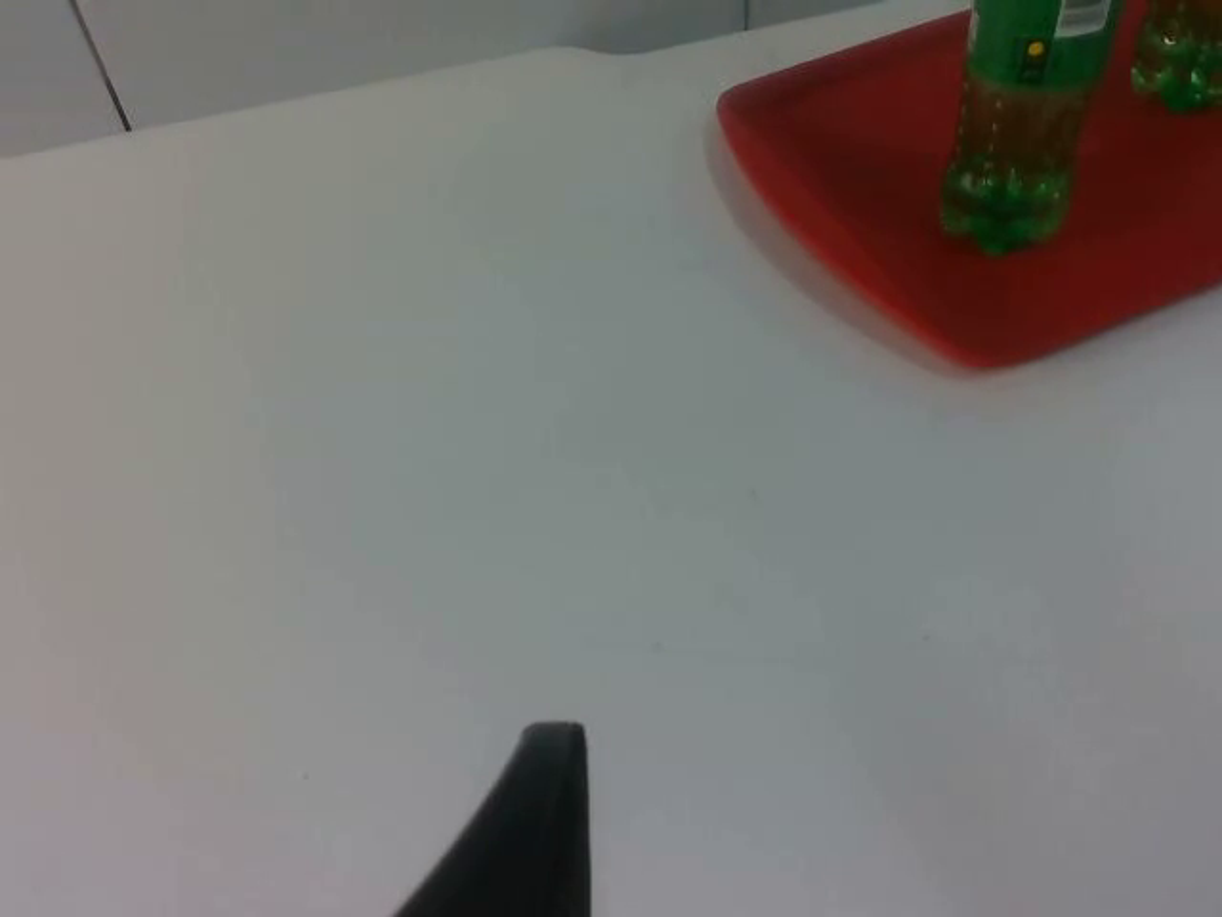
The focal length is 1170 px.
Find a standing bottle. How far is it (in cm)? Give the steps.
Location: (1012, 134)
Endpoints: (960, 112), (1079, 131)
Apparent size = √((1079 - 960)² + (131 - 112)²) = 121 px
Real size ≈ 5.3 cm
Distance = focal length · real size / apparent size = 1170 · 5.3 / 121 = 51.2 cm
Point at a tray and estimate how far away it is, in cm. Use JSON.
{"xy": [860, 213], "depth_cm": 60.8}
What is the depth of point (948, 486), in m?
0.498
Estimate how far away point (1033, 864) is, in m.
0.392
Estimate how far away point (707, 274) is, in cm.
59.5
